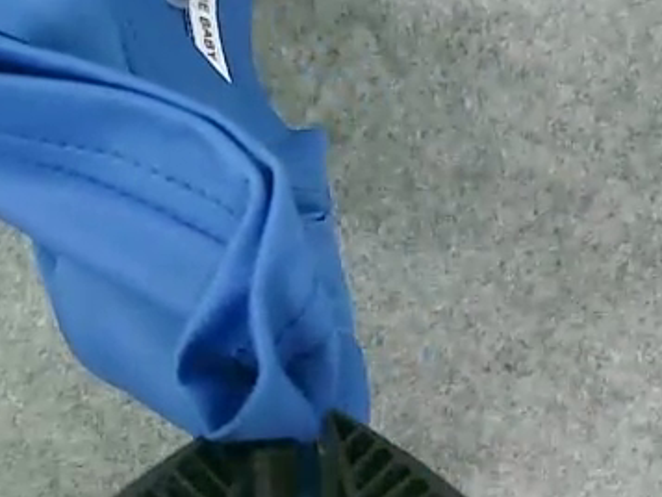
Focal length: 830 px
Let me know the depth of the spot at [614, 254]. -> The spot at [614, 254] sits 0.293 m from the camera.
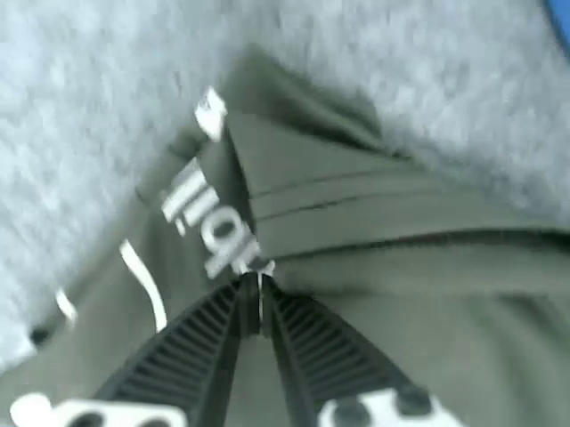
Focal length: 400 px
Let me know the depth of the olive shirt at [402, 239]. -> The olive shirt at [402, 239] sits 0.119 m from the camera.
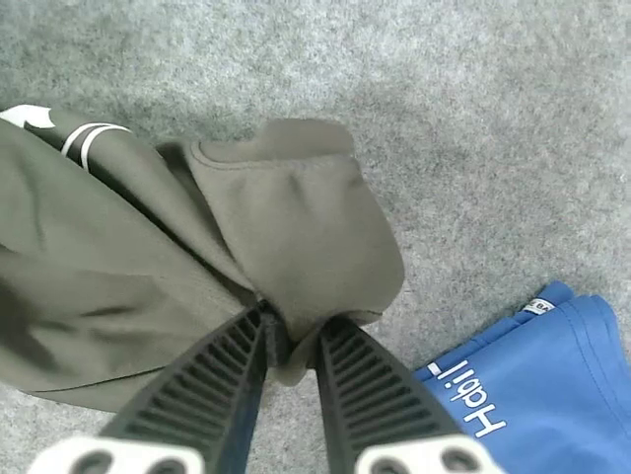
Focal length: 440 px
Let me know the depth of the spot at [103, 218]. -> The spot at [103, 218] sits 0.173 m from the camera.
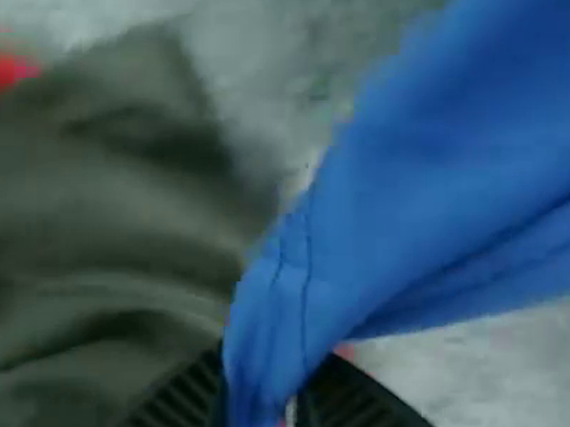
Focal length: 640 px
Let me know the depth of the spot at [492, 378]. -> The spot at [492, 378] sits 0.193 m from the camera.
